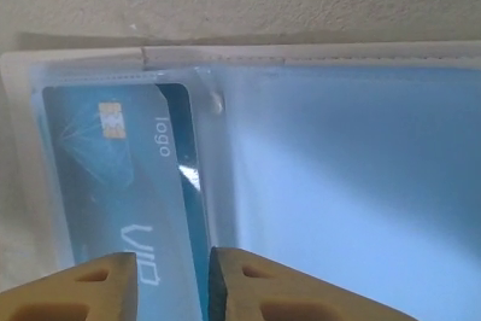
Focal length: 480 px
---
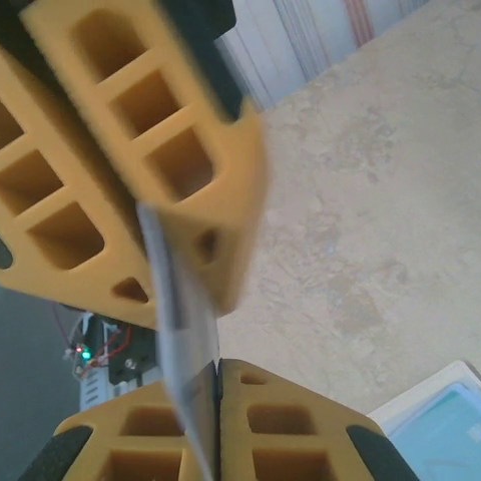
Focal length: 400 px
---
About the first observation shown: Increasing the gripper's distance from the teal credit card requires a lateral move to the right.
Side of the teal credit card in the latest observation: right.
